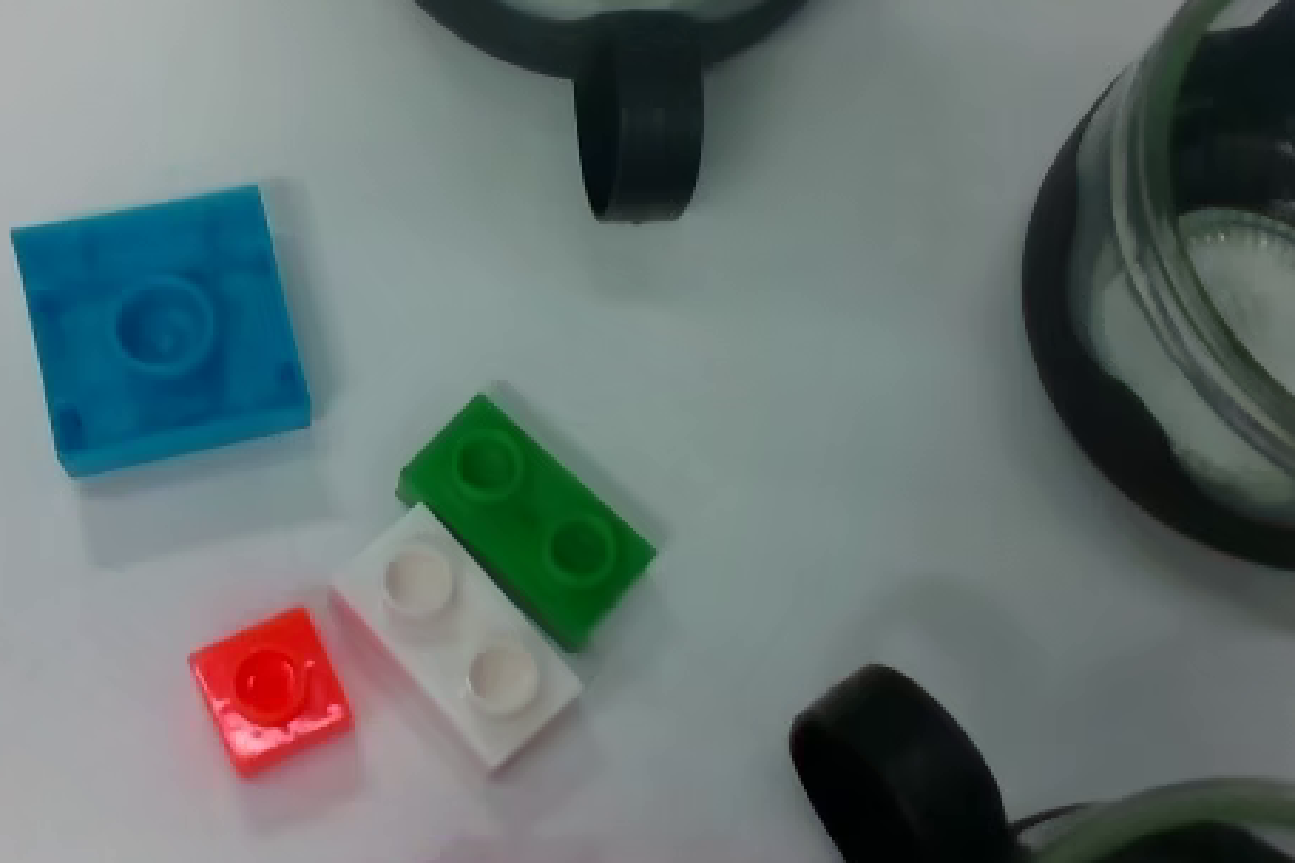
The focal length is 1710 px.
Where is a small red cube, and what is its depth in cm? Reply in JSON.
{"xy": [268, 685], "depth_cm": 20.7}
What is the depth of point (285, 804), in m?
0.208
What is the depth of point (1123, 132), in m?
0.201
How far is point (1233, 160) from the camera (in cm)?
24.3
